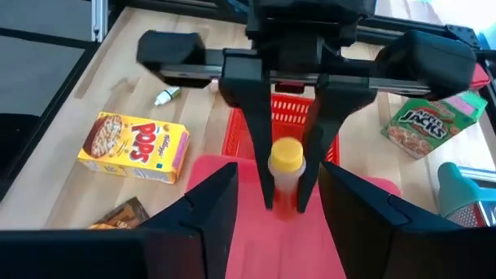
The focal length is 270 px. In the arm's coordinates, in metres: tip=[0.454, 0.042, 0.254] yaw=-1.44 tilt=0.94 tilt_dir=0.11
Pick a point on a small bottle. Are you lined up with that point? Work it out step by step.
Small bottle: pixel (287, 161)
Where the gripper would land if lowered straight down: (261, 260)
Offset right in the image ~ 0.004 m
Offset up in the image ~ 0.014 m
Image right, in the arm's axes = (cos(yaw), sin(yaw)) = (cos(-1.44), sin(-1.44)) = (0.130, -0.991)
Image up, in the arm's axes = (-sin(yaw), cos(yaw)) = (0.991, 0.130)
Move = offset right * image right + offset up * image up = 0.004 * (0.130, -0.991) + 0.014 * (0.991, 0.130) = (0.014, -0.002) m
Goal = tip + move = (0.454, 0.042) + (0.014, -0.002) = (0.468, 0.040) m
Length of the move = sqrt(0.014**2 + (-0.002)**2) = 0.014 m
Lined up (within 0.02 m)? 0.014 < 0.02, so yes
